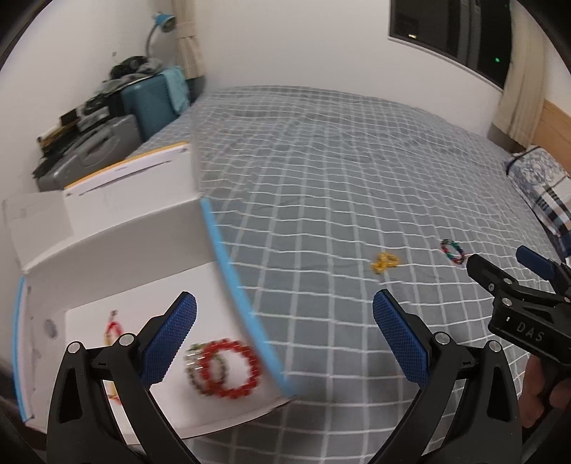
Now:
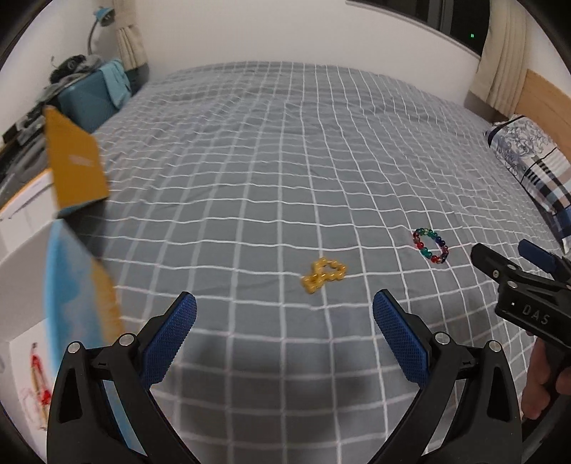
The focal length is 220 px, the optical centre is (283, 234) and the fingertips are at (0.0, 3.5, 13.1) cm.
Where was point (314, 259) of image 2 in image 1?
[379, 252]
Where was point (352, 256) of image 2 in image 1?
[402, 253]
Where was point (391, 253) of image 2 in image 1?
[427, 253]
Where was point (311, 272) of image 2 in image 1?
[378, 260]
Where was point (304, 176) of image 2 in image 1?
[366, 196]
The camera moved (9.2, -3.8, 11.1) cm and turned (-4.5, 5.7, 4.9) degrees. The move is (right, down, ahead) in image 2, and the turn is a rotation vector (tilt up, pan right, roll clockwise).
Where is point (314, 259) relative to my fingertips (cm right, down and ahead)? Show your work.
Same point in image 1: (379, 252)
Lens distortion: too large to triangulate
Depth ~ 25.0 cm
Right of the camera = (x - centre x) * depth / focal length = (314 - 283) * 25.0 / 220 = 3.5 cm
Down from the camera = (y - centre y) * depth / focal length = (259 - 234) * 25.0 / 220 = 2.8 cm
Offset = (right, down, depth) - fingertips = (3.5, 2.8, 25.0) - (0.0, 3.5, 13.1) = (3.5, -0.7, 11.9) cm
Between the fingers? no
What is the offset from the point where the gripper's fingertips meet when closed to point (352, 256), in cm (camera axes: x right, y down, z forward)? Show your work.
Same point in image 1: (402, 253)
Lens distortion: noticeable, but triangulation still works here
Without the rotation = (402, 253) rotated by (4.5, -5.7, -4.9) degrees = (375, 226)
Parallax in y = 226 - 256 = -30 px
Pixels from centre = 226 - 234 = -8 px
Depth = (focal length * move down - pixels from centre * move ahead) / parallax = (220 * (-3.8) - (-8) * 11.1) / (-30) = (-836 - (-88.8)) / (-30) = -747.2 / (-30) = 24.9 cm
Right of the camera ~ 8.0 cm
Down from the camera ~ 2.6 cm
Offset = (right, down, depth) - fingertips = (8.0, 2.6, 24.9) - (0.0, 3.5, 13.1) = (8.0, -0.9, 11.8) cm
Between the fingers? no
